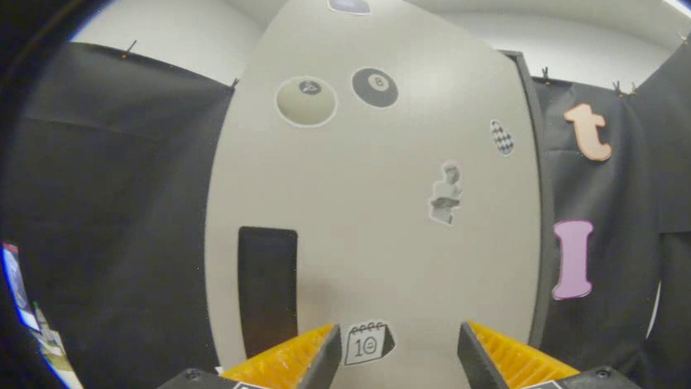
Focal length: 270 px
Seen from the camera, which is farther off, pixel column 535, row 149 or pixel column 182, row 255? Pixel column 182, row 255
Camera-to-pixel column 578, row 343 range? 21.9 in
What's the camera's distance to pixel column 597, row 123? 28.3 in
